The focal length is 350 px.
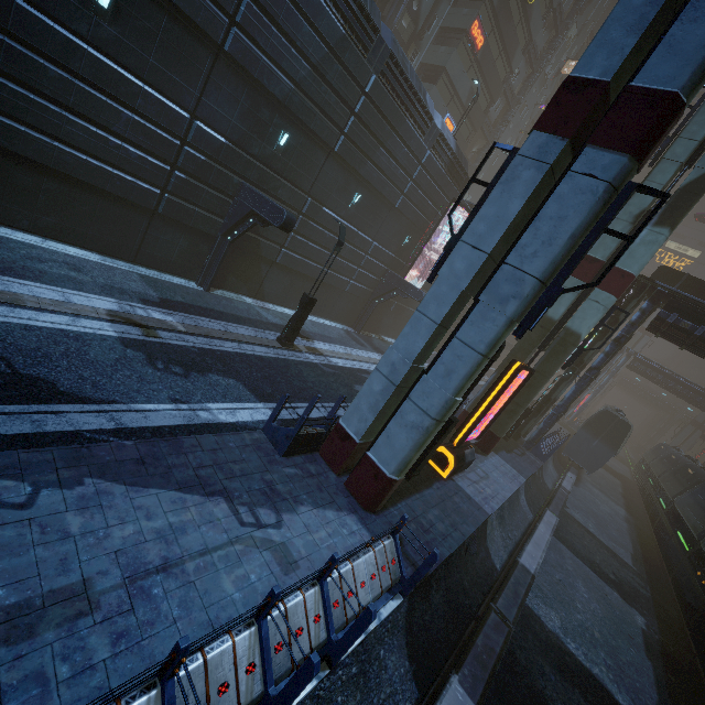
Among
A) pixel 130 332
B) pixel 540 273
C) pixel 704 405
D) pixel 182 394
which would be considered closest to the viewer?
pixel 540 273

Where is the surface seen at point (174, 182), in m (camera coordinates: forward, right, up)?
(13.26, -6.69, 6.40)

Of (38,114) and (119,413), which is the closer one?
(119,413)

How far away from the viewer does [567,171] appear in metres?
7.27

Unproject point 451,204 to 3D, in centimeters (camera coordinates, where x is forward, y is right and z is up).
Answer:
(2425, 678, 1019)

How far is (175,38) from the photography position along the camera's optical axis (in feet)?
36.6

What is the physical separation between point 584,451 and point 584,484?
10.8ft

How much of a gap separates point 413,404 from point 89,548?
6.22m

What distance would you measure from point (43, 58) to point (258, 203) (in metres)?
6.78

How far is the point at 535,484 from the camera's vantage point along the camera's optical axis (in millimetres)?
20141

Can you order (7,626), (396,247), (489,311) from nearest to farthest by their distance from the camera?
(7,626)
(489,311)
(396,247)

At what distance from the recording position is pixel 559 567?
14.1 metres

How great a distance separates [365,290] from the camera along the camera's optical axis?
24.4 metres

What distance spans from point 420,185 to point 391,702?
23.0m

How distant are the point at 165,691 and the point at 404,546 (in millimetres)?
5990

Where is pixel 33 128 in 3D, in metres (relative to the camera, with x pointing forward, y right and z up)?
(10.34, -9.35, 6.57)

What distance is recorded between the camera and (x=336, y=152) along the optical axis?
55.4ft

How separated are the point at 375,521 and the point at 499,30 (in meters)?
41.7

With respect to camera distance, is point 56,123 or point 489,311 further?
point 56,123

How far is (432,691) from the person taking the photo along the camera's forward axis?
6.71m

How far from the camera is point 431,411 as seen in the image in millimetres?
7914

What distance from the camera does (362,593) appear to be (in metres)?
6.11

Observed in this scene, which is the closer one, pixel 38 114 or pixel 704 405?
pixel 38 114
